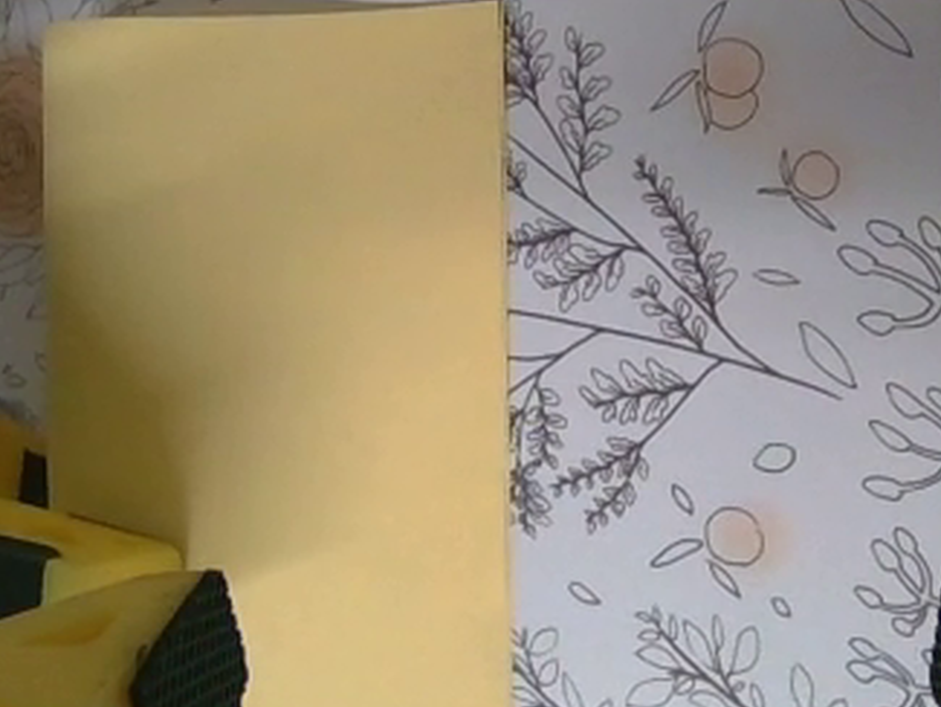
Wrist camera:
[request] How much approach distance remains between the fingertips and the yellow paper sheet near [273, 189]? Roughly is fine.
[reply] about 114 mm
